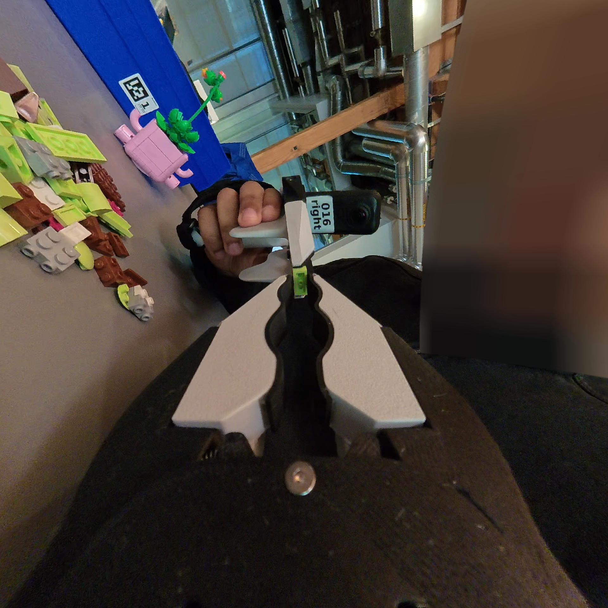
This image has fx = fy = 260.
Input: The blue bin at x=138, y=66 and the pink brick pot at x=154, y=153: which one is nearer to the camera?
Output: The pink brick pot.
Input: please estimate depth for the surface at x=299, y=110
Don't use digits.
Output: Four hundred ten centimetres.
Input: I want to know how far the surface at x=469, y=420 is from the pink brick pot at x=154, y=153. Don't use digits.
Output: Thirty-seven centimetres.
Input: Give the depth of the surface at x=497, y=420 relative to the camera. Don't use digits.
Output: Twenty centimetres.
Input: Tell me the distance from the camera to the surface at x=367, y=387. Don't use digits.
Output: Seven centimetres.
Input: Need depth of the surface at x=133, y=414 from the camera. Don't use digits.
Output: Seven centimetres.
